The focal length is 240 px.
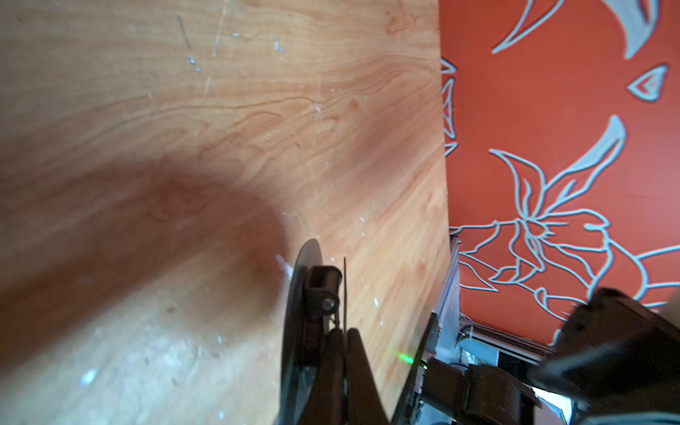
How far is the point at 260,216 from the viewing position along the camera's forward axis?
0.135 meters

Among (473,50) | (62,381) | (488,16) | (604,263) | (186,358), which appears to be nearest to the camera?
(62,381)

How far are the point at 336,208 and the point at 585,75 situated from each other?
0.448m

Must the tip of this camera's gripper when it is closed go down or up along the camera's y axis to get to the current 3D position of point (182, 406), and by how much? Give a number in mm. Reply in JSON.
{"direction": "down", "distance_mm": 37}

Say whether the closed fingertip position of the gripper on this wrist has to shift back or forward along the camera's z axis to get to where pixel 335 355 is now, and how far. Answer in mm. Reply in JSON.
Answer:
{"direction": "back", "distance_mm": 17}

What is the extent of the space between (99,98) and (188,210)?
46 mm

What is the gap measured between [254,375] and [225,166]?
0.374 ft

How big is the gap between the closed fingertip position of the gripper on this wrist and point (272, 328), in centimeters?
7.2

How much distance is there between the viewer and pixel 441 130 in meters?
0.411

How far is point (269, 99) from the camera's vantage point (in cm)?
13.5

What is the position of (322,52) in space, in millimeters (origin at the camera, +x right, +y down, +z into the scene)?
(-15, -100, 165)

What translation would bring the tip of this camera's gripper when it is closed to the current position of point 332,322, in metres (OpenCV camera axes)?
(-0.006, 0.002, 0.020)

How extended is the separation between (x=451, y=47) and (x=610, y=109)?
0.260m

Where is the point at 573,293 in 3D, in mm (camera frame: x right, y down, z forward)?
(500, 180, 518)

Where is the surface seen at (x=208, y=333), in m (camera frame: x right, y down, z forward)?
(-0.067, 0.059, 0.117)

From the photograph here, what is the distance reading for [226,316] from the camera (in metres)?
0.123

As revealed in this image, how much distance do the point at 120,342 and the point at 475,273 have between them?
703mm

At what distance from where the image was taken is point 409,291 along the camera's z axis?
1.124 feet

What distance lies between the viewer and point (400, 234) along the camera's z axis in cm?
30.1

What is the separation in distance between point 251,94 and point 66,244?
9.3cm

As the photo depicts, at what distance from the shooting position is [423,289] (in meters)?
0.395

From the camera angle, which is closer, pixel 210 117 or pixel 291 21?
pixel 210 117

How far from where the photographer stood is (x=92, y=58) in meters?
0.080

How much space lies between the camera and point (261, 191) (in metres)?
0.135

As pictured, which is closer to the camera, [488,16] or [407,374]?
[407,374]

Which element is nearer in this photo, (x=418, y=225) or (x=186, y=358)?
(x=186, y=358)

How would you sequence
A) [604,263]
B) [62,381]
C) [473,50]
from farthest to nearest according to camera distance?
[604,263] → [473,50] → [62,381]
